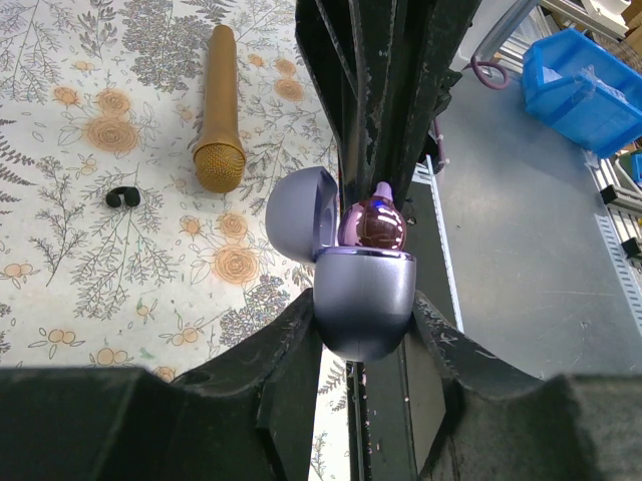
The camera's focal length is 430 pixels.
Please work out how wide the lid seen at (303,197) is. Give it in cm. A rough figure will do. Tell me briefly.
For the lid seen at (303,197), the width is 2cm.

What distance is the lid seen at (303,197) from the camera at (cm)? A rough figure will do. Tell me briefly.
The depth at the lid seen at (303,197) is 11cm.

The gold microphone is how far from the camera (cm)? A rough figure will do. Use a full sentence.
Seen from the camera, the gold microphone lies at a depth of 40cm.

